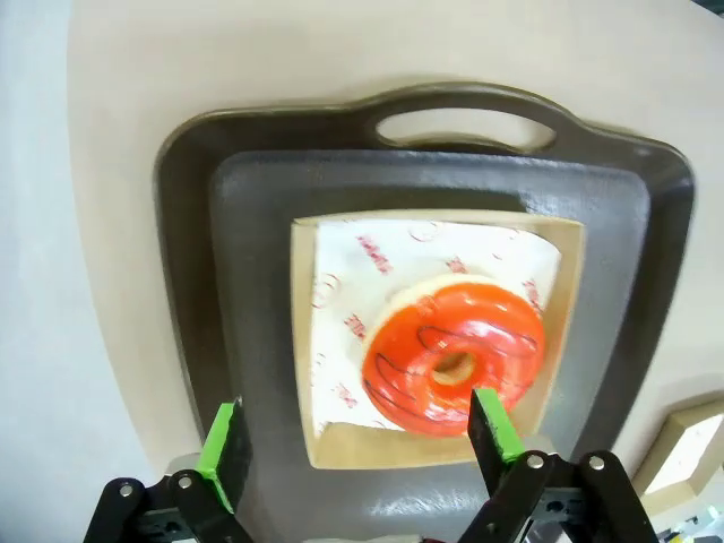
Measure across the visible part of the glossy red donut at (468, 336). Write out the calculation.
Actual span ~ 9.3 cm
Edge pixels: (371, 399), (538, 316)
Span in the image = sqrt((538 - 371)**2 + (399 - 316)**2) = 186 px
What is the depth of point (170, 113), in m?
0.180
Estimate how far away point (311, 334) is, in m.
0.197
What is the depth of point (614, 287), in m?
0.221
